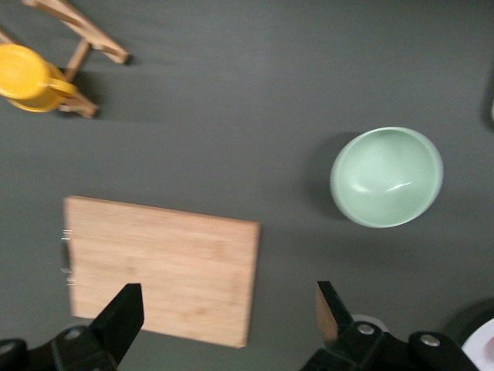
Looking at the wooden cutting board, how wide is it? 0.34 m
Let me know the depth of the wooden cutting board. 0.51 m
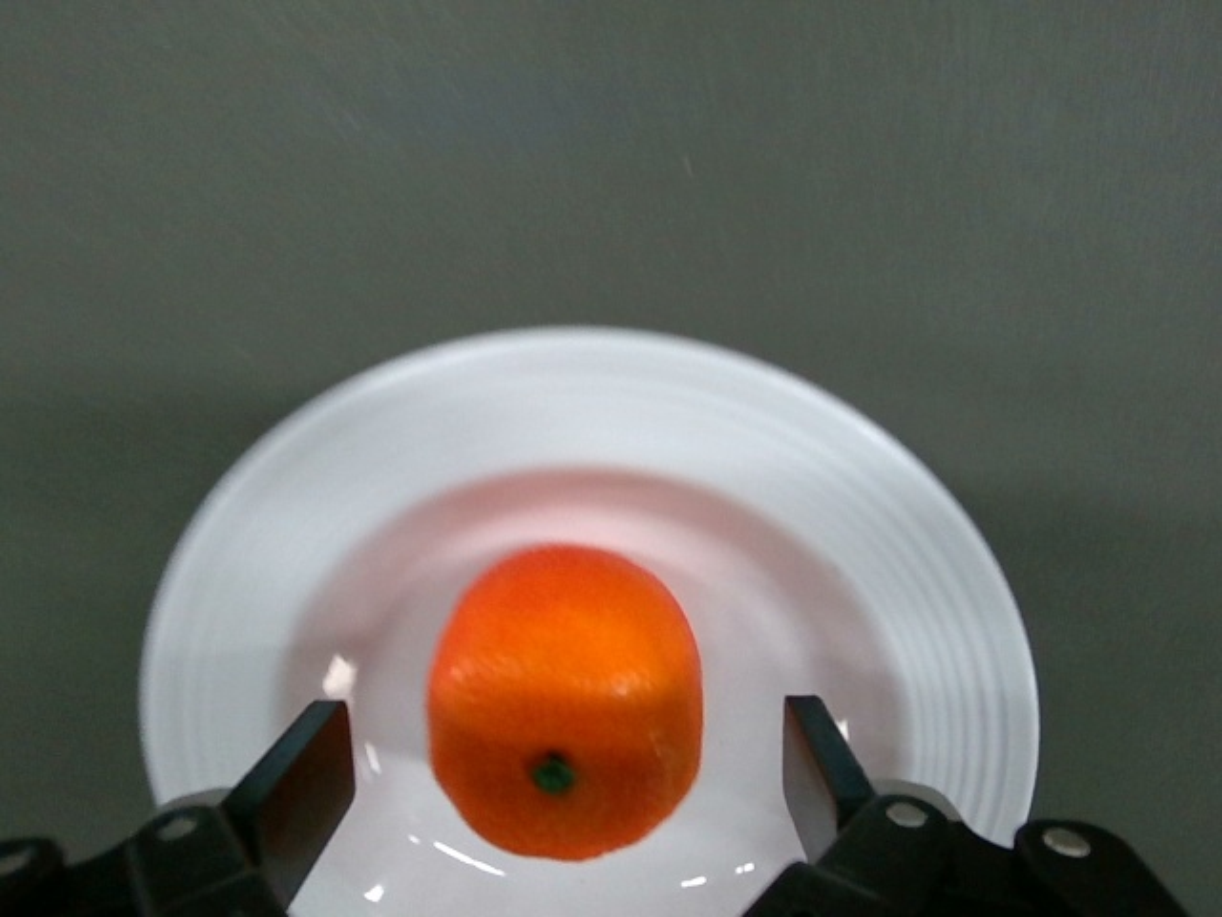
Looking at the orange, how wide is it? 0.06 m
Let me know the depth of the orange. 0.14 m
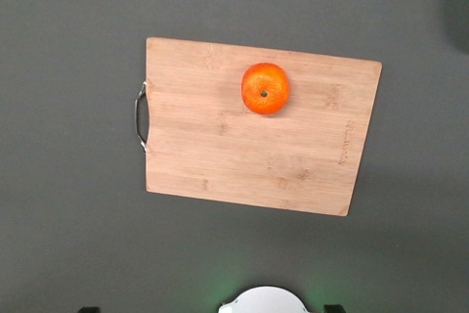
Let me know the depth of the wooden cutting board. 0.59 m
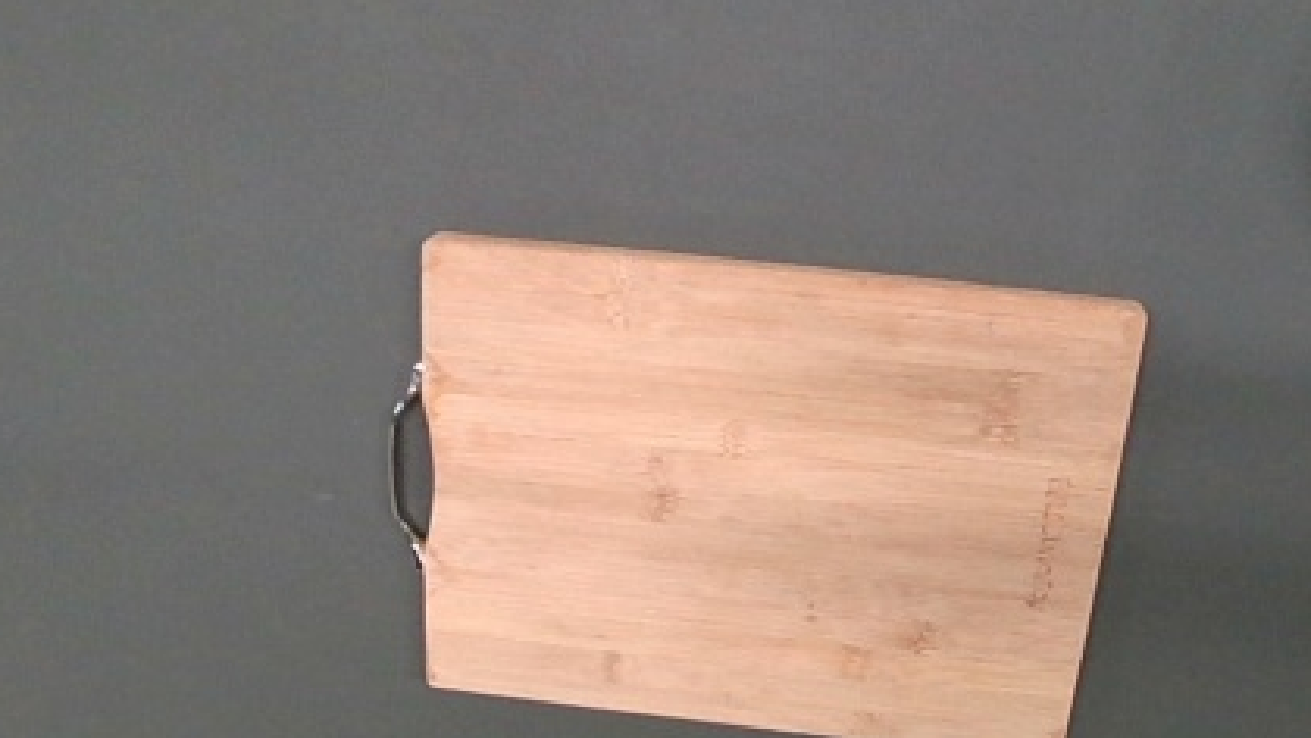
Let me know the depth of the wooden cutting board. 0.58 m
